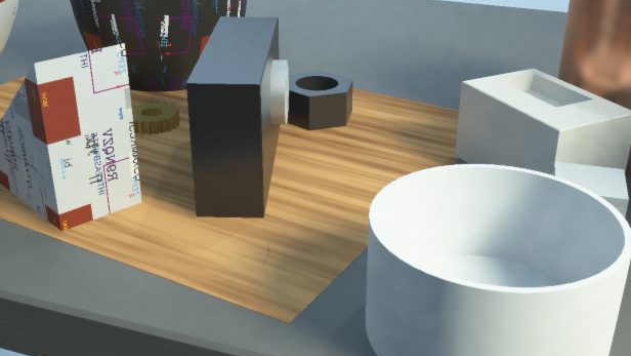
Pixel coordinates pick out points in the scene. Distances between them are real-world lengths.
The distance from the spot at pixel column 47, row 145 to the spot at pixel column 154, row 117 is 4.7 in.
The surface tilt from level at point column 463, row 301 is 90°.
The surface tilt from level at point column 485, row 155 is 90°.
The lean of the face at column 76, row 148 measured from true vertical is 0°.
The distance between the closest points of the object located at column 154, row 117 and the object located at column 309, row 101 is 2.2 in.
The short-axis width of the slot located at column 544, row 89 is 0.9 in.
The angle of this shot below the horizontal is 26°.
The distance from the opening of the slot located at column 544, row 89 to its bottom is 0.4 in.
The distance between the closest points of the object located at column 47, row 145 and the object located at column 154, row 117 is 1.6 in.
